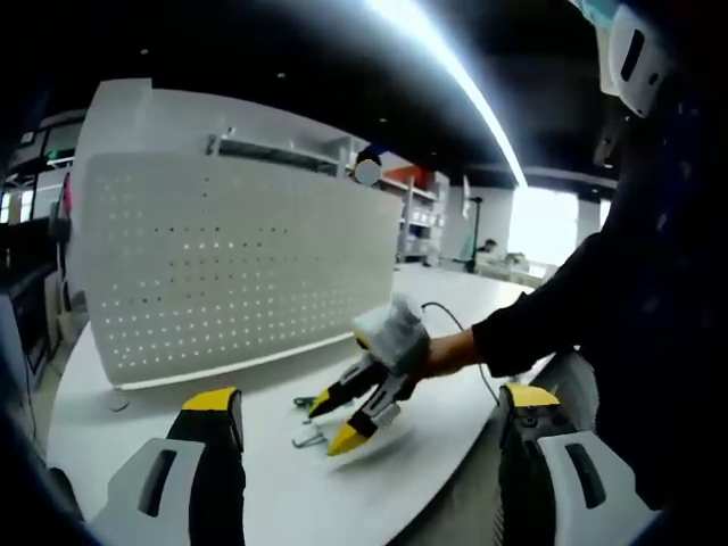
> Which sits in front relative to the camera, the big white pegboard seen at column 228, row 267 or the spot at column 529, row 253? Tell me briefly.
The big white pegboard seen at column 228, row 267 is closer.
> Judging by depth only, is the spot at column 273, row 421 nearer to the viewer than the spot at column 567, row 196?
yes
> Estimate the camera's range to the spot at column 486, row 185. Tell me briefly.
Close to 4.90 m.
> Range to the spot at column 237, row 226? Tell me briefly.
It's roughly 0.34 m from the lens.
